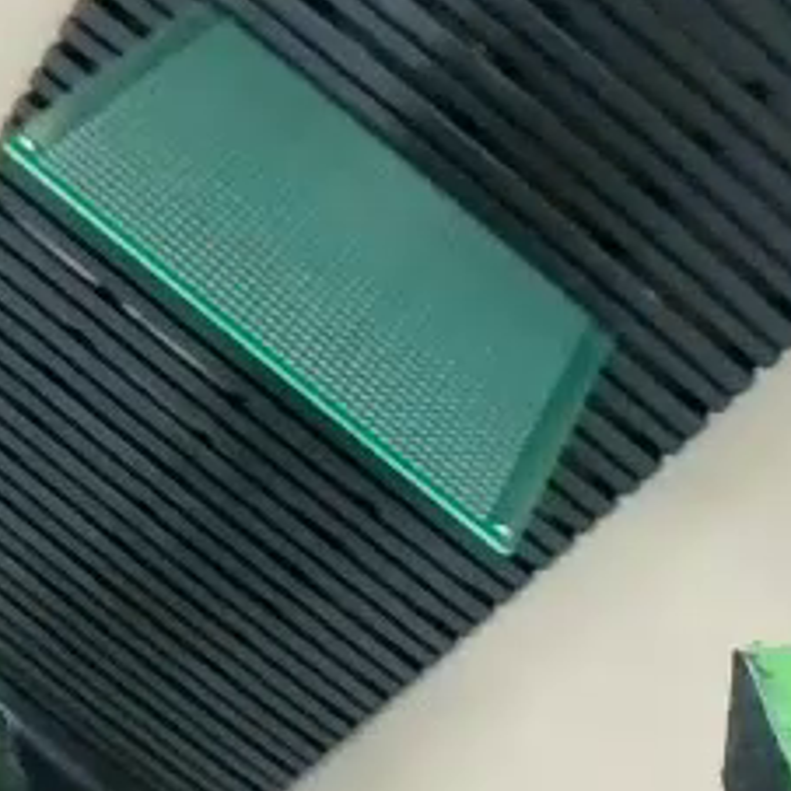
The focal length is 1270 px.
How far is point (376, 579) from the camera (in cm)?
33.7
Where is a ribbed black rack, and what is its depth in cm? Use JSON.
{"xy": [778, 33], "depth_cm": 25.1}
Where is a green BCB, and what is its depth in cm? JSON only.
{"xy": [313, 278], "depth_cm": 24.6}
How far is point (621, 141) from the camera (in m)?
0.27
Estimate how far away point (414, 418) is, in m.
0.24
